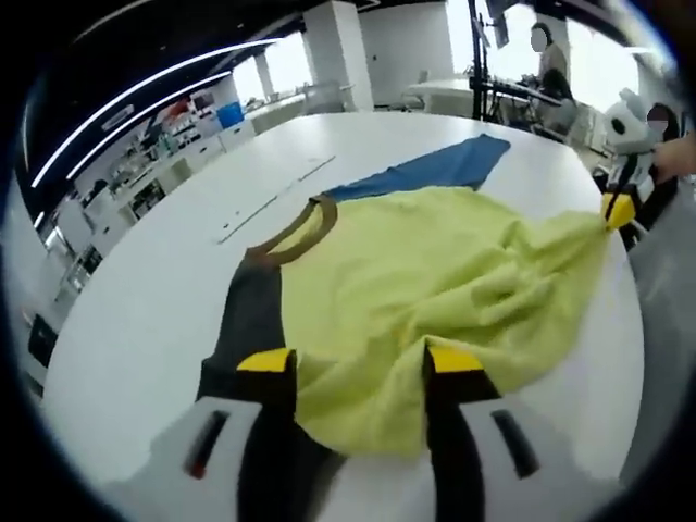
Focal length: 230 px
Prompt: how far away is the yellow shirt @ (435, 282) from the camera in this shot
Response: around 175 mm

Prompt: Determine whether the surface at (365, 185) or the surface at (451, 330) is closer to the camera.
Response: the surface at (451, 330)

Prompt: What's the distance to the surface at (457, 158) from the camera position?
Response: around 365 mm

Prompt: Which lies at the greater depth: the surface at (410, 133) or the surface at (317, 75)?
Response: the surface at (317, 75)

Prompt: the surface at (340, 79) vs the surface at (313, 139), which is further away
Response: the surface at (340, 79)

Prompt: How long would a straight line from the yellow shirt @ (435, 282) to the surface at (457, 158) be?
Response: around 301 mm

Prompt: Estimate the true distance between the surface at (451, 330) and the surface at (313, 139).
Response: around 602 mm

Prompt: Measure how far the surface at (317, 75) and the surface at (340, 79) are from each other.
Response: around 561 mm

